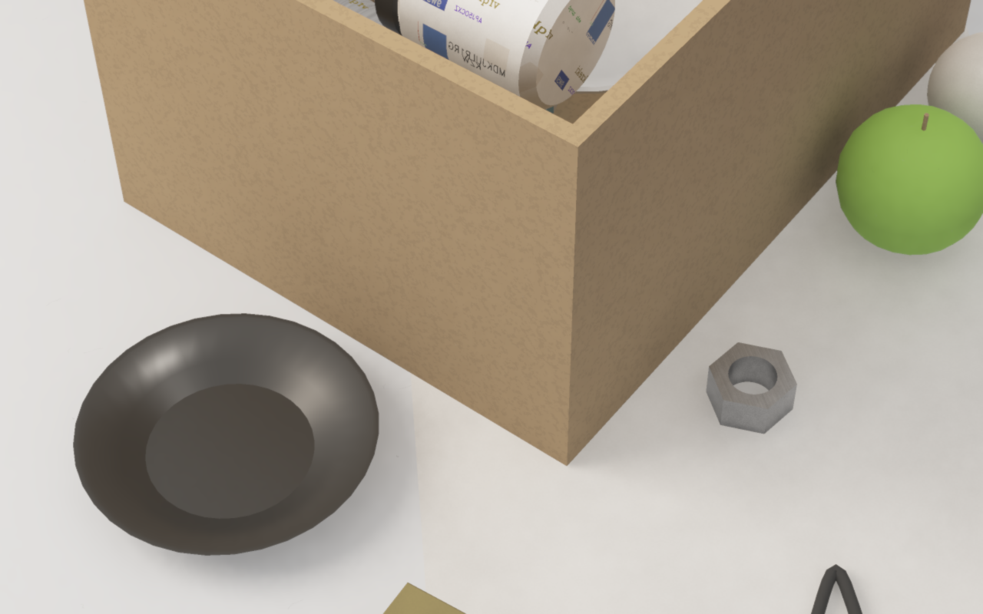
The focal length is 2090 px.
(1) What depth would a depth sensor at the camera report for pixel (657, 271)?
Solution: 1005 millimeters
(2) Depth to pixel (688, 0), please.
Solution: 1114 millimeters
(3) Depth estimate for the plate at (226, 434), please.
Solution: 1038 millimeters
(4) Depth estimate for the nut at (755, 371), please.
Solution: 1055 millimeters
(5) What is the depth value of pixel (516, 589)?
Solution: 981 millimeters
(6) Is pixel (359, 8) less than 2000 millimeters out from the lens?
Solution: yes
